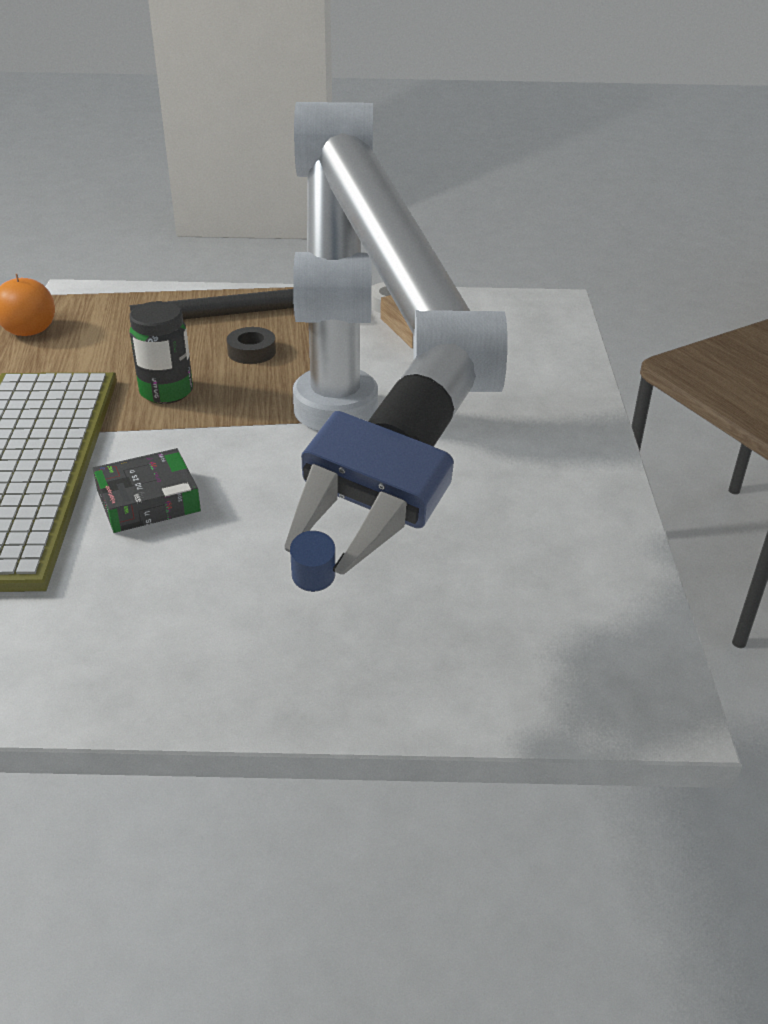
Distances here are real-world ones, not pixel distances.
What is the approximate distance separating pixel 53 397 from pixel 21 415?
0.145 ft

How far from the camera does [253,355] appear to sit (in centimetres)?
118.8

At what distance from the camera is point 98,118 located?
470.0cm

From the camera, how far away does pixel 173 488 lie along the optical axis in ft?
3.123

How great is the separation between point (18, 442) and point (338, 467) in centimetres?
43.2

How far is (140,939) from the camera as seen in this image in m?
1.536

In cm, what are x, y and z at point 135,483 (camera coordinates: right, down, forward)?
(-23.7, -2.7, 95.7)

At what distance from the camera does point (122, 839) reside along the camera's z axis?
1.673 meters

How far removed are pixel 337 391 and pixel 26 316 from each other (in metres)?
0.415

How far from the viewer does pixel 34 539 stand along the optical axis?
90.8 cm

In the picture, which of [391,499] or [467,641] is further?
[467,641]

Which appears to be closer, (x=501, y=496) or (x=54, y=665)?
(x=54, y=665)

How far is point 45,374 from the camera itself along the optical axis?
1.137 meters

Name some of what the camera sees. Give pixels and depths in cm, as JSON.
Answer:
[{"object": "cylinder", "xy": [312, 561], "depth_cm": 70.8}, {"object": "box", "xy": [146, 490], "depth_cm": 94.9}]

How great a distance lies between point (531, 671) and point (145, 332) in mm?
551

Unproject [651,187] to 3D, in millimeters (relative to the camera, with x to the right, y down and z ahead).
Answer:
(1088, -1320, 4088)

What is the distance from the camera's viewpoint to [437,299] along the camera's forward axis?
0.873m

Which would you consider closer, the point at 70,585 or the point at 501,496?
the point at 70,585
